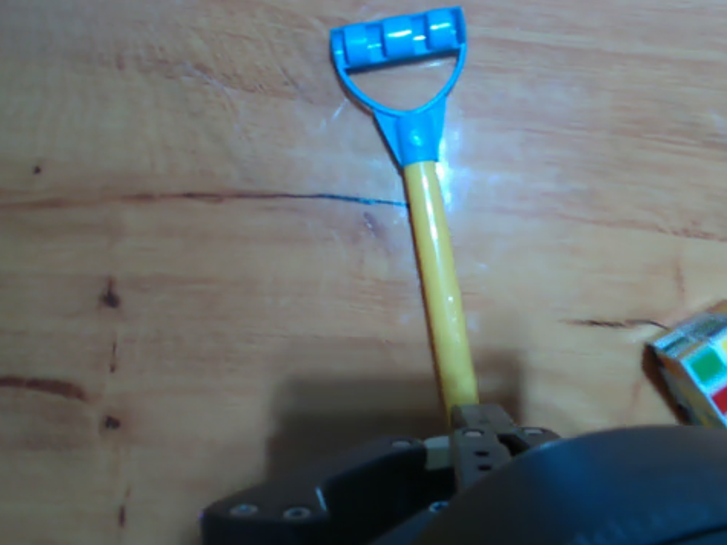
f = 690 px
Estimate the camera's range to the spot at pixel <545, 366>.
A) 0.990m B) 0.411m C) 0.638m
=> B
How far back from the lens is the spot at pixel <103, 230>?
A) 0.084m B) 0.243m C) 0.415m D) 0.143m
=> C
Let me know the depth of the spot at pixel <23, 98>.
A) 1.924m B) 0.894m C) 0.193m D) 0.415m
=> D
